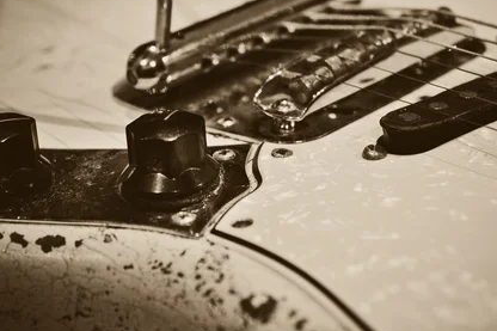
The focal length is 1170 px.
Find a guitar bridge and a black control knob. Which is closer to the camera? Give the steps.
Guitar bridge: at (298, 62), depth ≈ 25.9 cm
Black control knob: at (167, 160), depth ≈ 21.8 cm
Depths: 21.8 < 25.9
Answer: black control knob
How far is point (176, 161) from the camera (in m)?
0.219
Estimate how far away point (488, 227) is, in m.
0.205
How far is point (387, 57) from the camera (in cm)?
27.2
